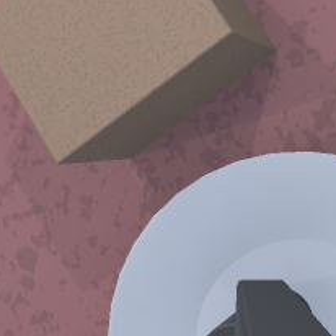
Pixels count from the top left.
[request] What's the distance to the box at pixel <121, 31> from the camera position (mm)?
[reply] 354 millimeters
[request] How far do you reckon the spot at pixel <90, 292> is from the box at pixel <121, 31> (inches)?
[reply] 7.2 inches
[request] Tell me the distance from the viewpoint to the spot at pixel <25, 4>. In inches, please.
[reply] 14.6 inches
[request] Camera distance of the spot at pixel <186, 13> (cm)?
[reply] 34.1 centimeters
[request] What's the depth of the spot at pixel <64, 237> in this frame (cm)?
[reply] 47.1 centimeters
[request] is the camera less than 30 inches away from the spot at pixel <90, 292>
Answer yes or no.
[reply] yes
